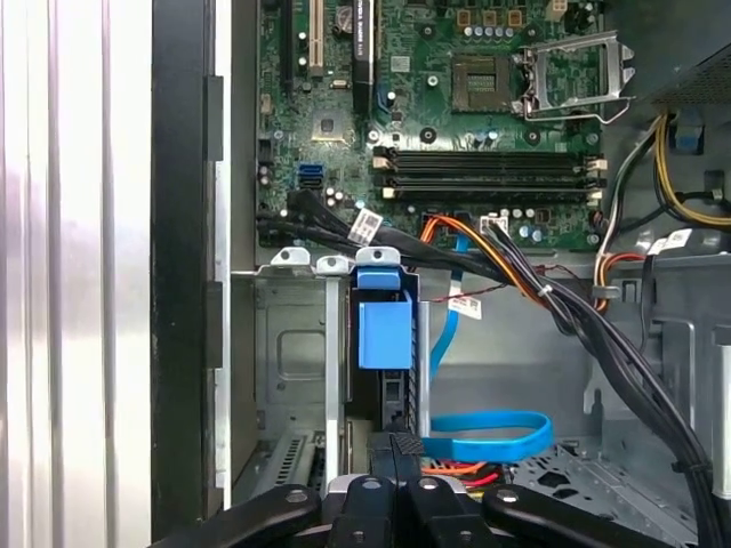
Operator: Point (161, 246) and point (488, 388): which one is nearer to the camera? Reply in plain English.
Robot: Going with point (161, 246).
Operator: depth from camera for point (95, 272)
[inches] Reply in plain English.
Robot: It's 13.1 inches away.
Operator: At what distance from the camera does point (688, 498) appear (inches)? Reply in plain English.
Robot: I'd estimate 9.4 inches.
